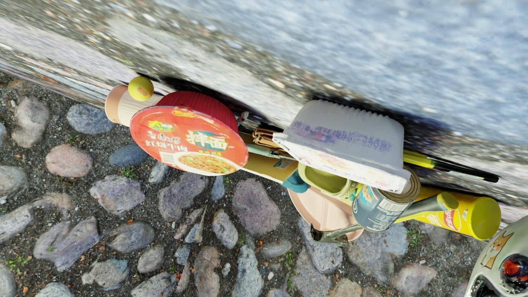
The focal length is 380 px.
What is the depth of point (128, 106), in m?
0.75
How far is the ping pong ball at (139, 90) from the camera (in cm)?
61.6
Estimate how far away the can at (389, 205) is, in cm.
60.4
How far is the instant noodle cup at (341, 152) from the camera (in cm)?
42.7
